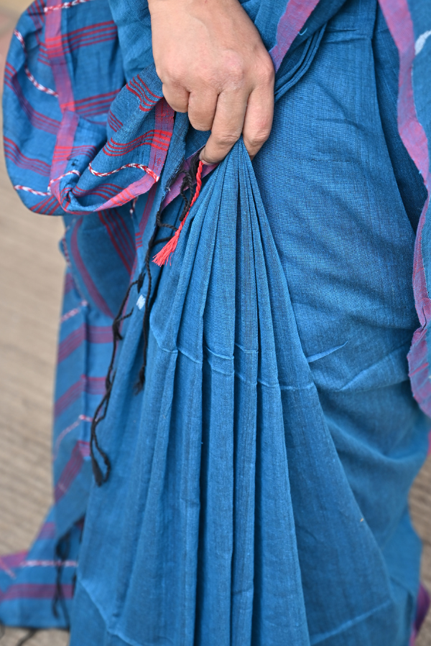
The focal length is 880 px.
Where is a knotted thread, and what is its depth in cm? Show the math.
Location: (147, 311)
Endpoints: (95, 480), (196, 156)
Span in pixels = sqrt((196 - 95)^2 + (480 - 156)^2) = 339 px
Real span: about 25.2 cm
Depth = focal length * real span / span in pixels = 880 * 25.2 / 339 = 65.4 cm
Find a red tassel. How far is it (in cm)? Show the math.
Location: (174, 238)
Endpoints: (159, 266), (202, 162)
Span in pixels = sqrt((202 - 159)^2 + (266 - 162)^2) = 113 px
Real span: about 7.4 cm
Depth = focal length * real span / span in pixels = 880 * 7.4 / 113 = 57.6 cm
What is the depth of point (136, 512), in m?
0.621
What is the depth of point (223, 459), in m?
0.579
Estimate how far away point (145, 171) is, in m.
0.587
